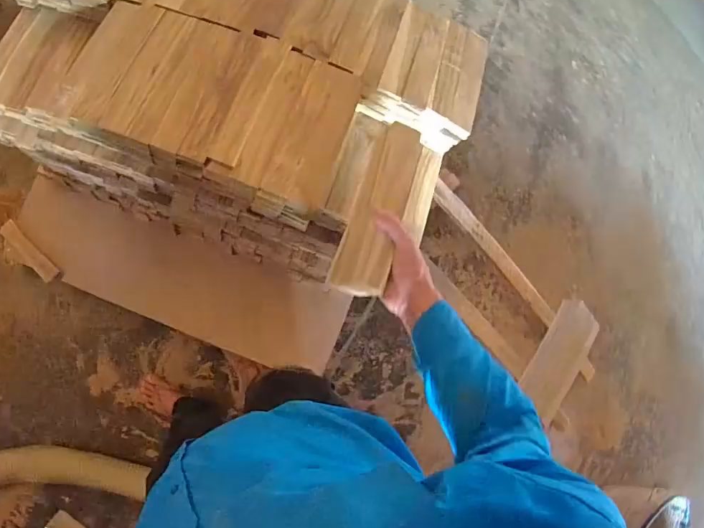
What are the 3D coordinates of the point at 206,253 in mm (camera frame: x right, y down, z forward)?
(-793, -64, 2331)

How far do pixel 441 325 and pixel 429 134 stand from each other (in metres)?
0.394

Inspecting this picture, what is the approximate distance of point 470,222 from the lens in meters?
1.601

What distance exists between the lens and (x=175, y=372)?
133.0 cm

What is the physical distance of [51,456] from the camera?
1.159 meters

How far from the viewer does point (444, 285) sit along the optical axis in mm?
1707

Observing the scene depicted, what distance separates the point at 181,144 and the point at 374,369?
3.866 ft

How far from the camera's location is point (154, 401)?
129.1 centimetres

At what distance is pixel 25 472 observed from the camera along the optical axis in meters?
1.113

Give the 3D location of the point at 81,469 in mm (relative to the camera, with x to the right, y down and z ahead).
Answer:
(-904, 709, 1192)

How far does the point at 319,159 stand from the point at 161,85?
0.891ft

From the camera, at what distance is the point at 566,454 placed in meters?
1.808

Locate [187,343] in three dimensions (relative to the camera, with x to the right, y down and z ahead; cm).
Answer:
(-52.7, 25.7, 134.5)

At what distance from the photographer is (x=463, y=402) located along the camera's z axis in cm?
46.3

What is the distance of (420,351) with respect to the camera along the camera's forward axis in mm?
563
